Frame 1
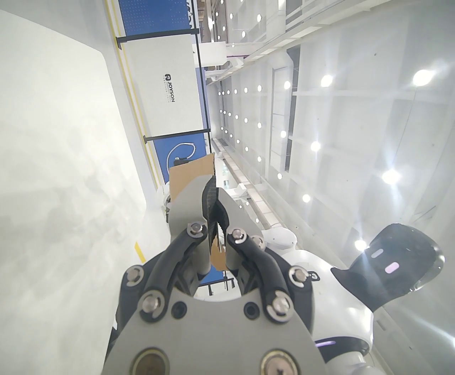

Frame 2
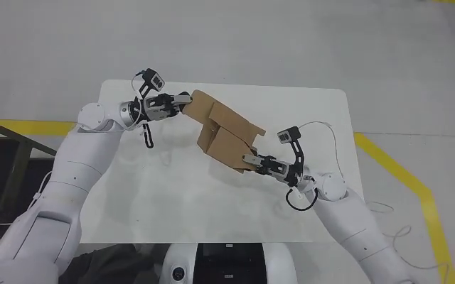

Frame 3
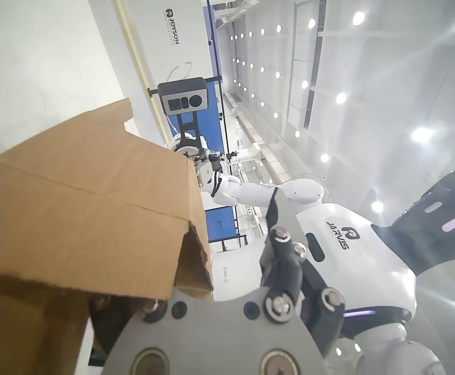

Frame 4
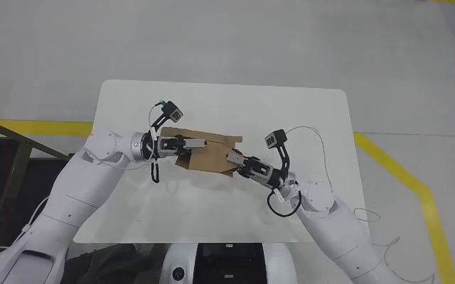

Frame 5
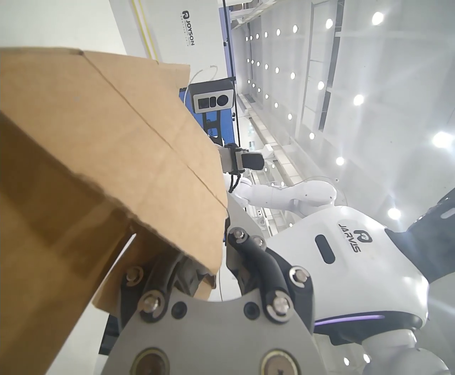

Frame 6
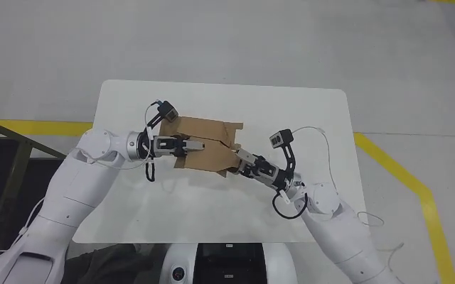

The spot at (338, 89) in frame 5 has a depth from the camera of 4.2 m.
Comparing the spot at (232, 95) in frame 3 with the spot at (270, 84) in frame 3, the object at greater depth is the spot at (232, 95) in frame 3.
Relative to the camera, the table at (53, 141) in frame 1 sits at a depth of 0.3 m.
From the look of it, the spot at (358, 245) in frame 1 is 3.8 m from the camera.
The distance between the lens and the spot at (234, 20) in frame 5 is 5.5 m.
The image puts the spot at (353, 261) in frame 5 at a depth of 0.3 m.
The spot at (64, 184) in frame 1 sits 0.3 m from the camera.
